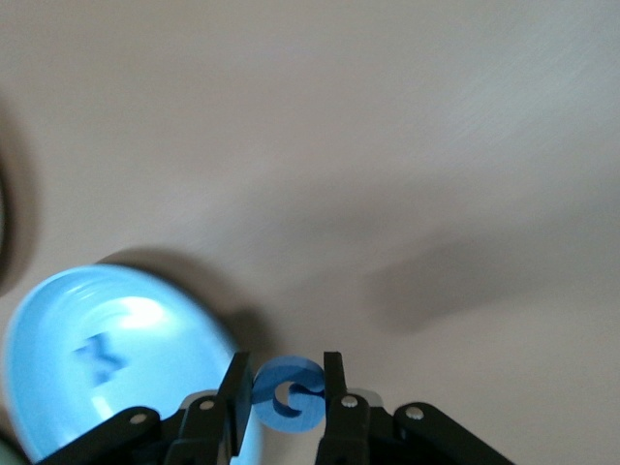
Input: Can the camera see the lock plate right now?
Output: No
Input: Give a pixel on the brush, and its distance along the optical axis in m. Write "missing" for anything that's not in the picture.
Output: missing
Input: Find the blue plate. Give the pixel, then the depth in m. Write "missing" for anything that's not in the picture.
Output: (88, 359), 0.29 m
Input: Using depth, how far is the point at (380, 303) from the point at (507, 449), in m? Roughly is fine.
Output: 0.11 m
